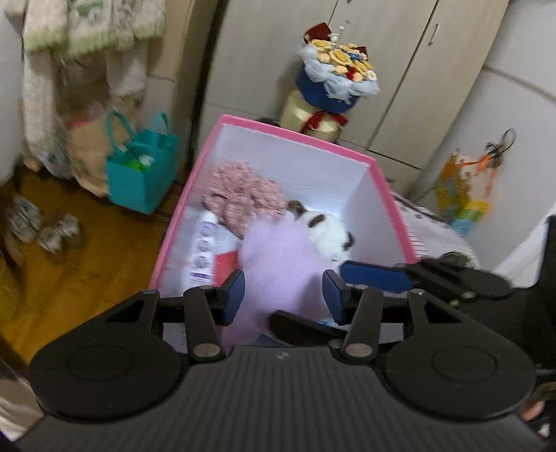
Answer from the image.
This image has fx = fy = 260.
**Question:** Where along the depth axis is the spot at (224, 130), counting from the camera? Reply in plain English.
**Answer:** Depth: 299 mm.

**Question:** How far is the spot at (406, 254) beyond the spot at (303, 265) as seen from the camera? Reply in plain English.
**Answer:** I'd say 67 mm.

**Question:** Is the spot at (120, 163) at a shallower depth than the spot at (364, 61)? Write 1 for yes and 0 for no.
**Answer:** 0

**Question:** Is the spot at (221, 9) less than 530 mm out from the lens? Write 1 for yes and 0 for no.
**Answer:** 0

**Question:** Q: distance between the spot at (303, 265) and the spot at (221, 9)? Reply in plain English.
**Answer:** About 989 mm, straight-line.

